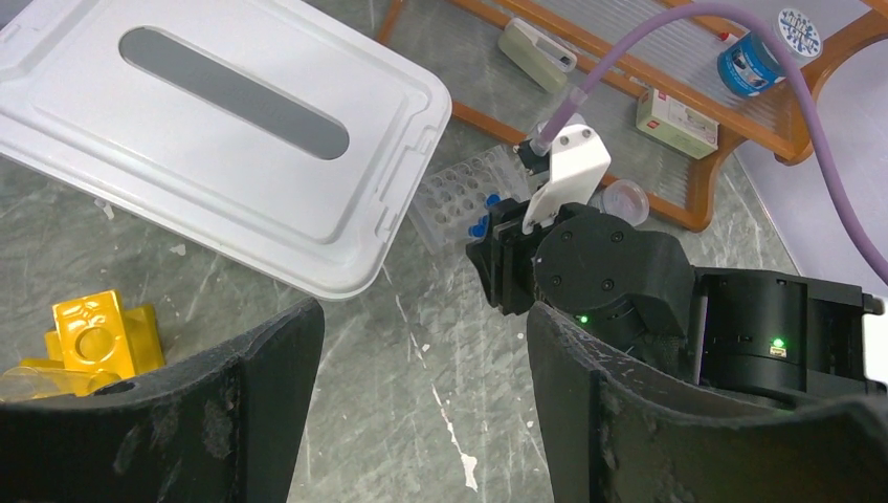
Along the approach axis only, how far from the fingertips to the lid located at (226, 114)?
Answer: 197 mm along the approach axis.
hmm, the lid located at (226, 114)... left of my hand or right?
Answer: I'm going with left.
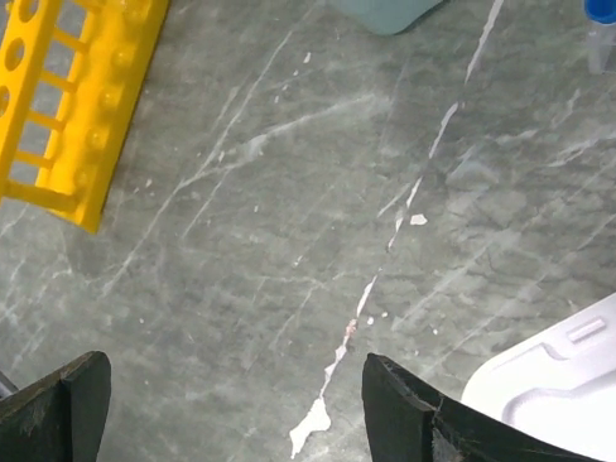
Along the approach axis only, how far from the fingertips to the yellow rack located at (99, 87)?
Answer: 309 mm along the approach axis.
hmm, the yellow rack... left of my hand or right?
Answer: I'm going with left.
